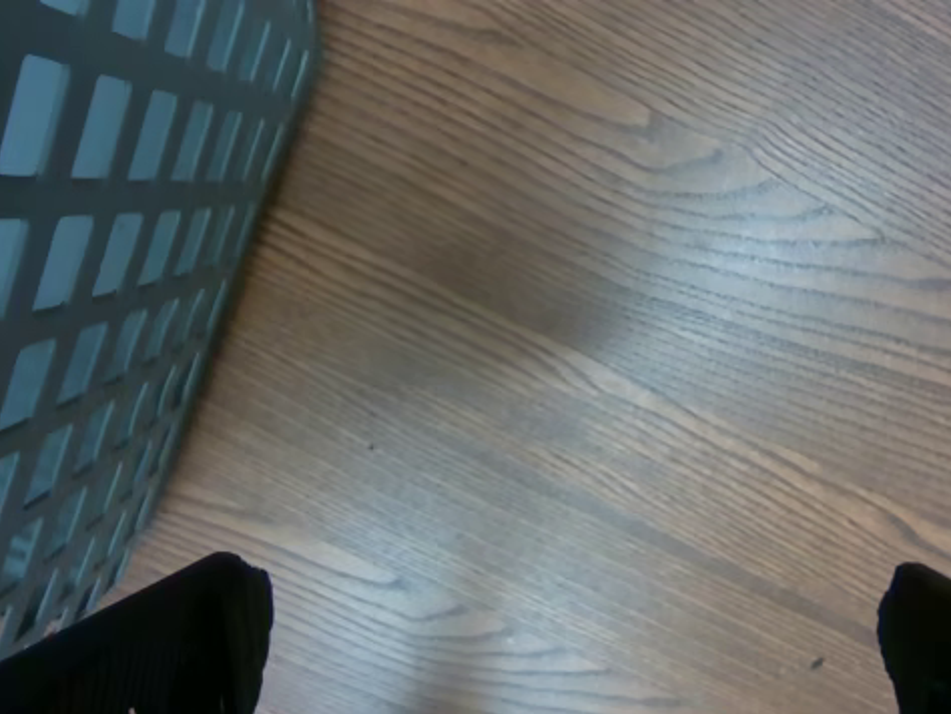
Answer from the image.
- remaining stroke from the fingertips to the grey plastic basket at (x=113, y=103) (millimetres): 101
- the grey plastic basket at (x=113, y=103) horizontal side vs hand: left
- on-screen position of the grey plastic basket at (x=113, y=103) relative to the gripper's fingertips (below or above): above
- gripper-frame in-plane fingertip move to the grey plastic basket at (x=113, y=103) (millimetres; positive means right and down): [-113, -60]
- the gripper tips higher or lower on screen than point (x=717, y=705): higher
